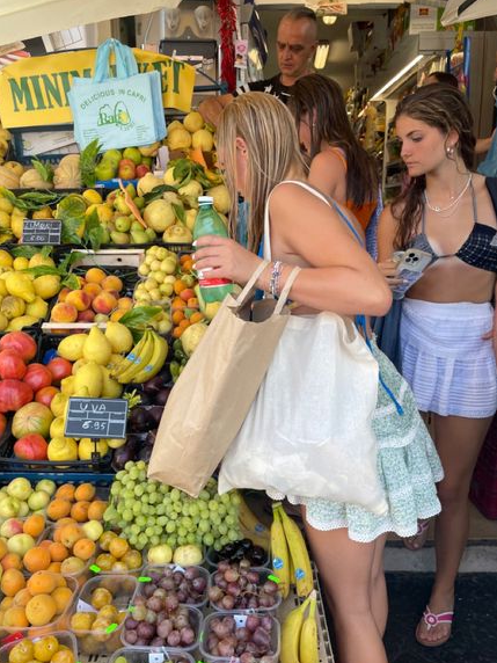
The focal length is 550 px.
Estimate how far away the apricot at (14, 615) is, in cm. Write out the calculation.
Endpoints: (2, 622), (28, 622)
True span: about 6.8 cm
Span in pixels = 28 - 2 = 26 px
Distance = focal length * true span / span in pixels = 550 * 6.8 / 26 = 143.8 cm
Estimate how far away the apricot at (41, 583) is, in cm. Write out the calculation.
Endpoints: (26, 585), (56, 585)
True span: about 8.5 cm
Span in pixels = 56 - 26 = 30 px
Distance = focal length * true span / span in pixels = 550 * 8.5 / 30 = 155.8 cm
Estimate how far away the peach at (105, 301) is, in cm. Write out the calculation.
Endpoints: (91, 303), (117, 303)
True span: about 12.5 cm
Span in pixels = 117 - 91 = 26 px
Distance = focal length * true span / span in pixels = 550 * 12.5 / 26 = 264.4 cm
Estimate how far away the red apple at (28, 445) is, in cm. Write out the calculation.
Endpoints: (13, 447), (47, 447)
True span: about 12.7 cm
Span in pixels = 47 - 13 = 34 px
Distance = focal length * true span / span in pixels = 550 * 12.7 / 34 = 205.4 cm
